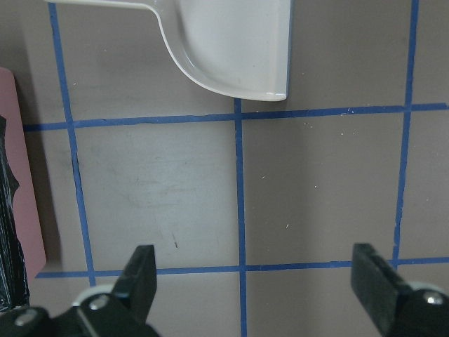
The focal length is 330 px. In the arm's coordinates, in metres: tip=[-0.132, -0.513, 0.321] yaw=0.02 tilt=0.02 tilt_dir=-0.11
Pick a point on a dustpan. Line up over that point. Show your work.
Dustpan: at (228, 45)
Spot straight below the gripper: (238, 148)
Gap right in the image ≈ -0.012 m
Gap up in the image ≈ 0.140 m
Image right, in the arm's axes = (cos(yaw), sin(yaw)) = (cos(0.02), sin(0.02)) = (1.000, 0.020)
Image up, in the arm's axes = (-sin(yaw), cos(yaw)) = (-0.020, 1.000)
Move = gap right × image right + gap up × image up = -0.012 × (1.000, 0.020) + 0.140 × (-0.020, 1.000) = (-0.015, 0.140) m
New position = tip + move = (-0.132, -0.513) + (-0.015, 0.140) = (-0.147, -0.373) m
Distance to move = √((-0.015)² + 0.140²) = 0.141 m
Lined up to begin with (within 0.02 m)? 0.141 ≥ 0.02, so no
